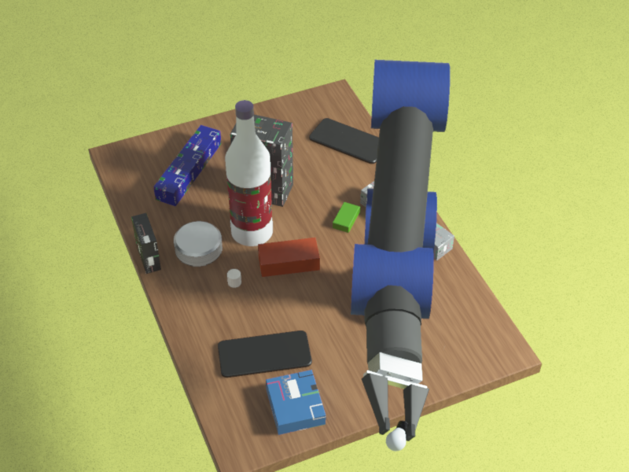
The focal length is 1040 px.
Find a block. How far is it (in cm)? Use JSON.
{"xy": [288, 256], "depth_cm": 183.1}
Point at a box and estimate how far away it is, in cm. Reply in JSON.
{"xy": [295, 402], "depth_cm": 163.5}
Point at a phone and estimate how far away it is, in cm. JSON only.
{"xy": [346, 140], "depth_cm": 207.0}
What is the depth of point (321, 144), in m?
2.069
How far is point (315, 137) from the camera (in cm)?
207.6
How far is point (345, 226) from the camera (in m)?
1.904
